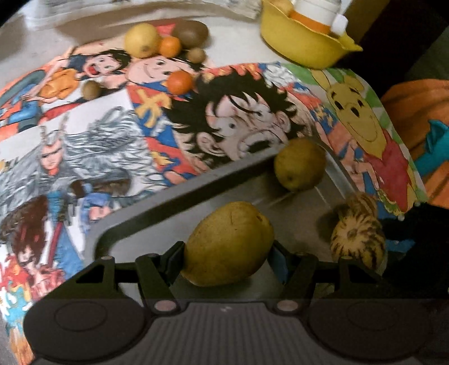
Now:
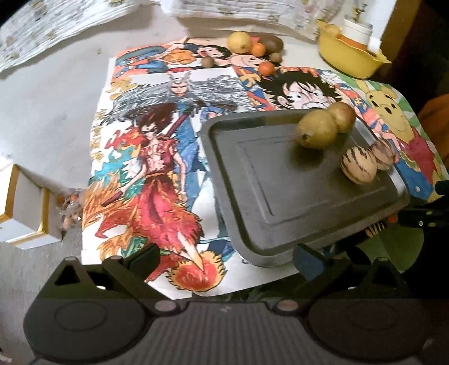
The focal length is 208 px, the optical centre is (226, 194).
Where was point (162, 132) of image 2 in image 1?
[41, 261]
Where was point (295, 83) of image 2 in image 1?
[225, 99]
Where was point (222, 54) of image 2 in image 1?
[118, 64]
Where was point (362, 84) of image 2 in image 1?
[320, 76]
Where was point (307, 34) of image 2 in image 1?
[244, 12]
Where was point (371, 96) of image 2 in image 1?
[333, 93]
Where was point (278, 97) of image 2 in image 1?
[199, 137]
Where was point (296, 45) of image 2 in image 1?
[227, 29]
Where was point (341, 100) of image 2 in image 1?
[296, 113]
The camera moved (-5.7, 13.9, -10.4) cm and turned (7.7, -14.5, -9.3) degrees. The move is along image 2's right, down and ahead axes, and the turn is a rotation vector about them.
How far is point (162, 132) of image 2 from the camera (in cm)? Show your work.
Match in image 1: (41, 261)
Lens distortion: too large to triangulate
Estimated depth ≈ 26.2 cm
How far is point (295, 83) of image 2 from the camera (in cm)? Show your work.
Match in image 1: (225, 99)
Lens distortion: too large to triangulate
Estimated depth ≈ 35.6 cm
